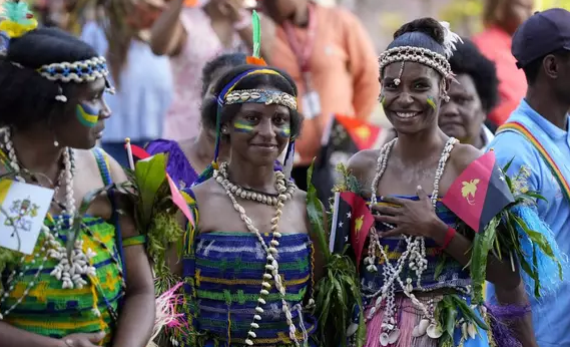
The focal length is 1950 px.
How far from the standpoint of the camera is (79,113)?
6.60 metres

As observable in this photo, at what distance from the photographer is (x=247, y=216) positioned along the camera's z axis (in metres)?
8.20

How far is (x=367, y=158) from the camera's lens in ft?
28.8

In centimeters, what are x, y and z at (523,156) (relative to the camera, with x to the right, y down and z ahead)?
(117, -8, 951)

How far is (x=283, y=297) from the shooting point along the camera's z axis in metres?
8.08

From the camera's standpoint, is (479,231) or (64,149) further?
(479,231)

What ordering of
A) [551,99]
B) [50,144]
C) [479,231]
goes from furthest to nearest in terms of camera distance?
[551,99] > [479,231] > [50,144]

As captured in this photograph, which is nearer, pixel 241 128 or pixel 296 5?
pixel 241 128

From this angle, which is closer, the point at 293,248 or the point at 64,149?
the point at 64,149

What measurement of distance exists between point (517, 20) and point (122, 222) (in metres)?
9.59

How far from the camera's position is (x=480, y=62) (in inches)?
451

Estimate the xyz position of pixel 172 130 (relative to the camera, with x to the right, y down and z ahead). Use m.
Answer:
(-0.82, -0.31, 14.19)

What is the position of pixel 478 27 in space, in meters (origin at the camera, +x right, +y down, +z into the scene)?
(3.60, -2.71, 36.19)

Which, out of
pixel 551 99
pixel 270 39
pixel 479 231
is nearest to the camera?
pixel 479 231

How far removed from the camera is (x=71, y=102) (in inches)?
260

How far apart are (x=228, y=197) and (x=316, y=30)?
6.73 meters

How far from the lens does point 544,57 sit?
33.3 feet

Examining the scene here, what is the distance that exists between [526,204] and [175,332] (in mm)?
1638

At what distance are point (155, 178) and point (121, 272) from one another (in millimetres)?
356

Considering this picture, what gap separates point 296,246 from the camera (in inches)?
323

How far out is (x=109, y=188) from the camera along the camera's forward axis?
6.77m

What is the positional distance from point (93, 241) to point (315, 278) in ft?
6.56

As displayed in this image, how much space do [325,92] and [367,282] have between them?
6.38 metres
